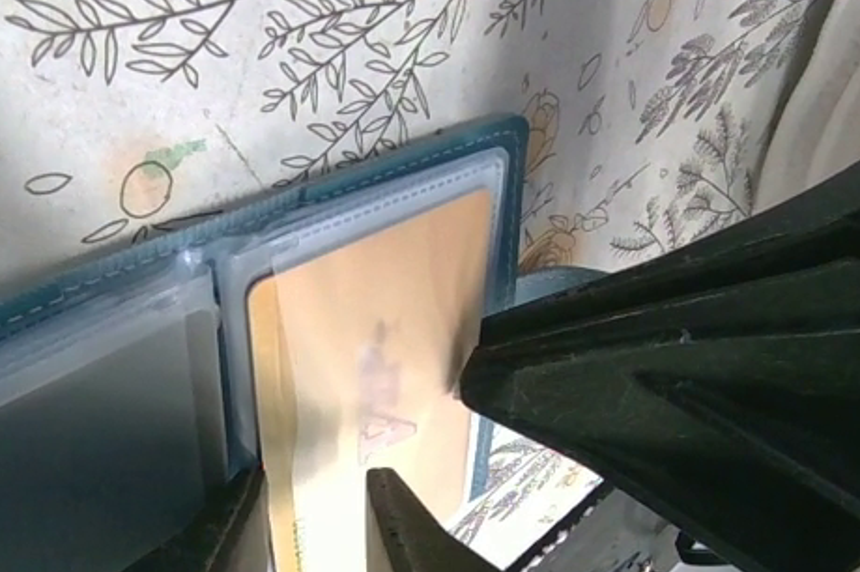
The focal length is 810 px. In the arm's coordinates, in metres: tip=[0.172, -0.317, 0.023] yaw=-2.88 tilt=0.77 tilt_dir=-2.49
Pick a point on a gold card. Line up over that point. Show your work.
Gold card: pixel (367, 313)
Spot straight below the gripper: (293, 455)
Error right in the picture: about 0.017 m
Error up in the picture: about 0.025 m
Picture right, in the arm's axes = (cos(yaw), sin(yaw)) = (cos(-2.88), sin(-2.88)) = (-0.966, -0.259)
Picture up, in the arm's axes = (-sin(yaw), cos(yaw)) = (0.259, -0.966)
Move = error right * picture right + error up * picture up = 0.017 * (-0.966, -0.259) + 0.025 * (0.259, -0.966) = (-0.010, -0.029) m
Goal = tip + move = (0.172, -0.317) + (-0.010, -0.029) = (0.162, -0.346) m
Length of the move = sqrt((-0.010)^2 + (-0.029)^2) = 0.031 m
Lined up already (within 0.02 m)? 0.031 >= 0.02, so no
